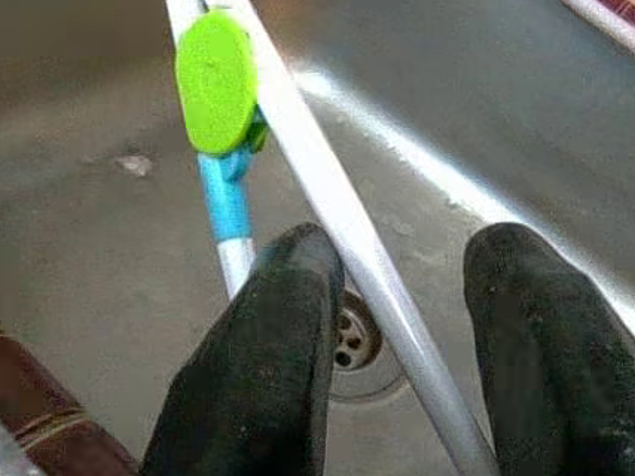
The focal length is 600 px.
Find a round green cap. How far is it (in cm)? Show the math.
Pixel: (214, 70)
Endpoints: (204, 16), (231, 149)
Size in pixels = √((231 - 204)² + (149 - 16)²) = 136 px
True size ≈ 2.6 cm
Depth = focal length × true size / size in pixels = 600 × 2.6 / 136 = 11.5 cm
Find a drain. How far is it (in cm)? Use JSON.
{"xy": [368, 371], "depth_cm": 30.8}
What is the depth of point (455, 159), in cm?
39.6
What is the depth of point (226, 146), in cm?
12.1
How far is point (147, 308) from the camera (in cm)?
29.1
